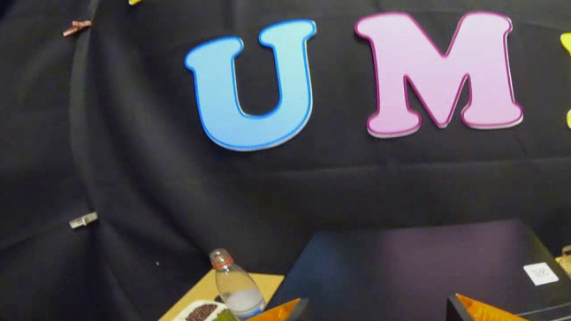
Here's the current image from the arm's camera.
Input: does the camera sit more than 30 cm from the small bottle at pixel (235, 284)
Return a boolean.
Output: true
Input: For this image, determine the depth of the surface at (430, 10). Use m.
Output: 0.518
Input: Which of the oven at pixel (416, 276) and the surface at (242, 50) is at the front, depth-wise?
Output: oven at pixel (416, 276)
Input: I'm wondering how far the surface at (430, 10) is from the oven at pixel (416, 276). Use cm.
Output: 62.6
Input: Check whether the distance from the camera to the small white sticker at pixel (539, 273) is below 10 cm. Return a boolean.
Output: false
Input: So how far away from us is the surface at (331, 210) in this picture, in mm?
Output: 657
